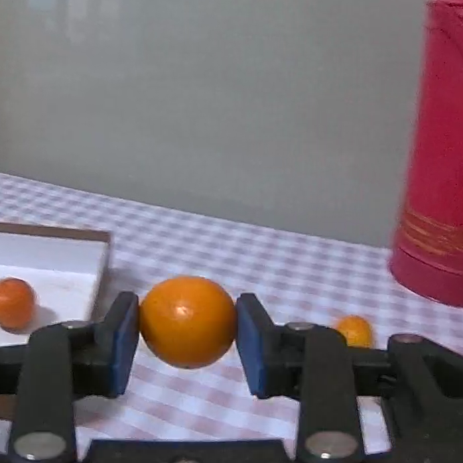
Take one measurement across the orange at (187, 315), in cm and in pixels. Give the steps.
Real span ≈ 2.7 cm
Edges: (187, 276), (187, 368)
Span in pixels = 368 - 276 = 92 px
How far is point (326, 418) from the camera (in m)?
0.06
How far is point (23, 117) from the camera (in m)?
0.78
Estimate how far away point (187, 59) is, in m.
0.65
